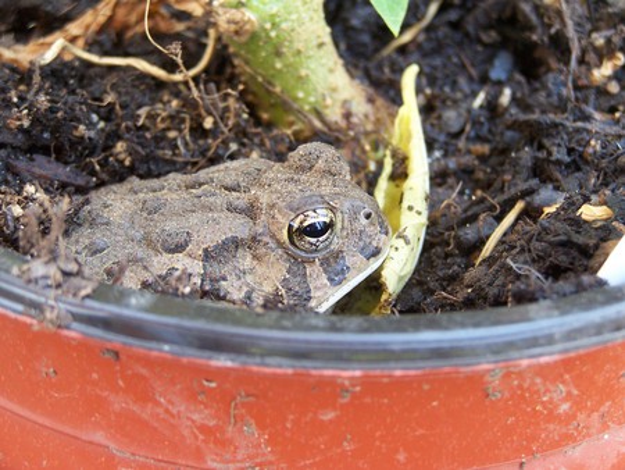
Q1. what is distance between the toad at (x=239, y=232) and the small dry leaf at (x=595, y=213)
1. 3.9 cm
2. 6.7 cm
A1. 2.

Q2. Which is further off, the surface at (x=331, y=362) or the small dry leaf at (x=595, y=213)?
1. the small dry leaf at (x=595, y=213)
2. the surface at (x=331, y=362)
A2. 1.

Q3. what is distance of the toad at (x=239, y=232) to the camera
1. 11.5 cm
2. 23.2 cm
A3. 2.

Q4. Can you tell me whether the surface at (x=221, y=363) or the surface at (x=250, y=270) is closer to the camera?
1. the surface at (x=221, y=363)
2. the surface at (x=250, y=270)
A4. 1.

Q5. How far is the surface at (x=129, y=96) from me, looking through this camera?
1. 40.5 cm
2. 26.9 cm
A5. 2.

